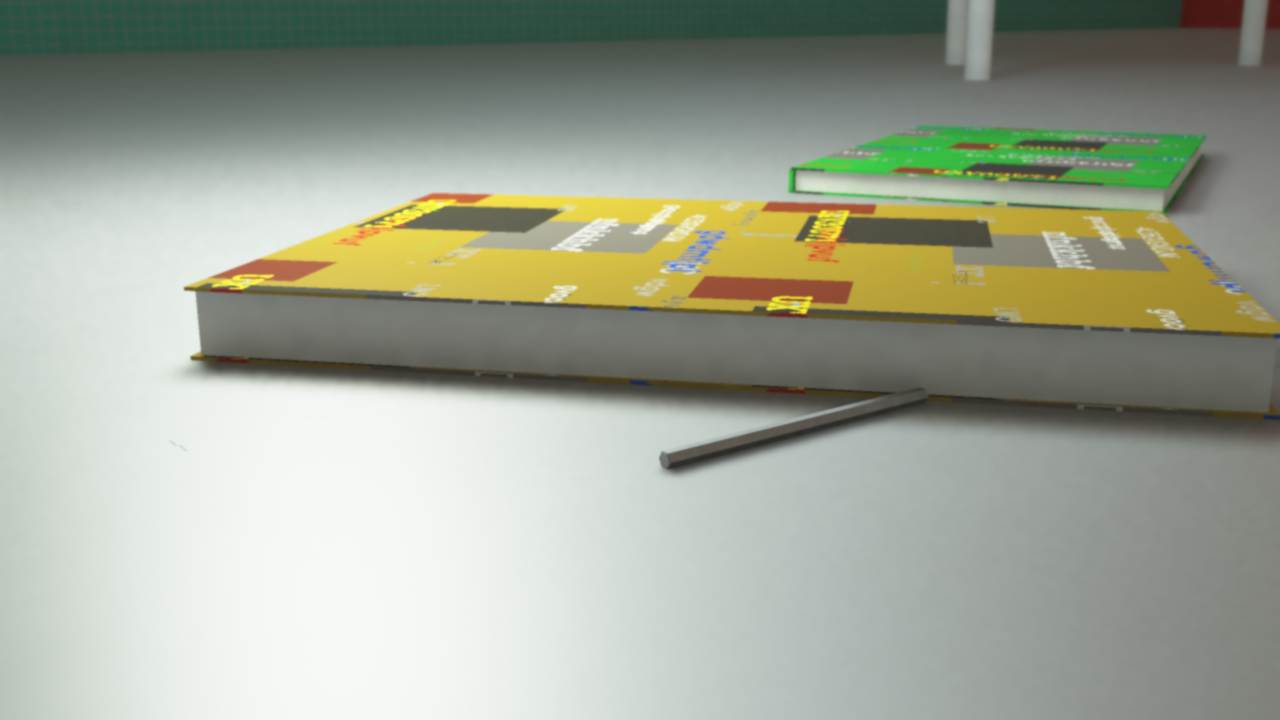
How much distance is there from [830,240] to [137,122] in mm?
745

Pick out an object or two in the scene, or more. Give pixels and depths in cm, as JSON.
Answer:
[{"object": "book", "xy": [763, 301], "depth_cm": 29.5}]

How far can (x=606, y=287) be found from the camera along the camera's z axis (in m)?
0.310

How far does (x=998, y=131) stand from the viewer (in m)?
0.752

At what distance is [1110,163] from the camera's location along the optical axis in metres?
0.600

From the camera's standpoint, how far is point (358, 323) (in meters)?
0.308

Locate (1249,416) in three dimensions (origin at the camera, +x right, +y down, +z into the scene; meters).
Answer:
(0.123, 0.011, 0.269)

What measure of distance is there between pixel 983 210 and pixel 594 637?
11.16 inches

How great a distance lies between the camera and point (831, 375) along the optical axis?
28.7 cm

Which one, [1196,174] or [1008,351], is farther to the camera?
[1196,174]

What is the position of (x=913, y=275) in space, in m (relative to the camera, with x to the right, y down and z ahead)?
(0.066, -0.020, 0.322)

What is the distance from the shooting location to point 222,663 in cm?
17.1

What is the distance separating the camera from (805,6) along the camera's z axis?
3390 millimetres

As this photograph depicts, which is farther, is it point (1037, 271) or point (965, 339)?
point (1037, 271)

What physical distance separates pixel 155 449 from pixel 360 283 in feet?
0.249

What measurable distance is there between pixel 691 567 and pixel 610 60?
6.136 feet

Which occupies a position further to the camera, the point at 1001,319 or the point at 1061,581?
the point at 1001,319

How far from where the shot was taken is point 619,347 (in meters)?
0.296
